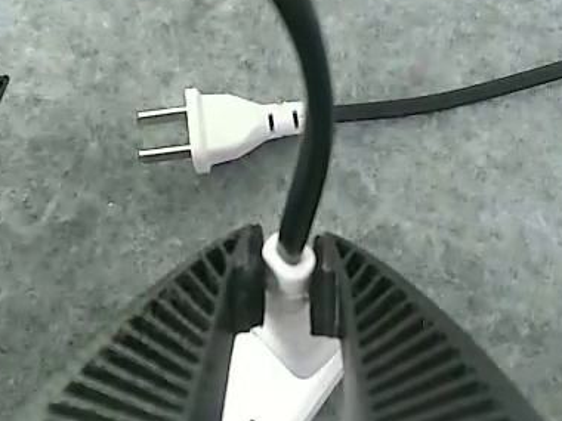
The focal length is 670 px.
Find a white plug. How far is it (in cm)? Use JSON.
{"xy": [227, 124], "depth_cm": 21.2}
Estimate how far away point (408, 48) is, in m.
0.239
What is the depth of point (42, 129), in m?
0.226
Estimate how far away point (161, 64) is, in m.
0.237
